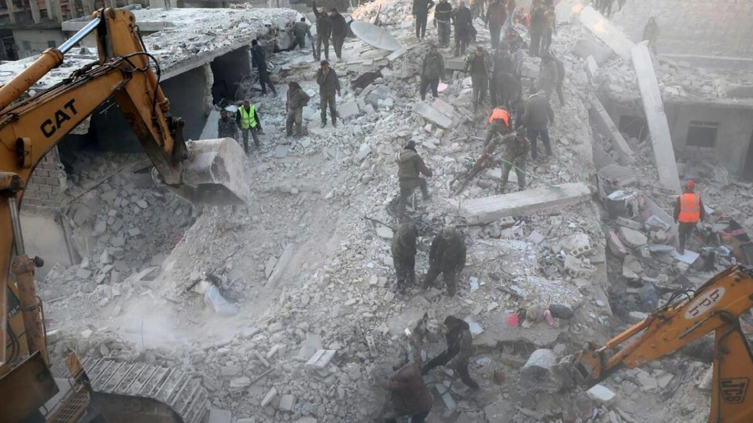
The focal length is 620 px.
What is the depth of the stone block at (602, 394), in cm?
768.4
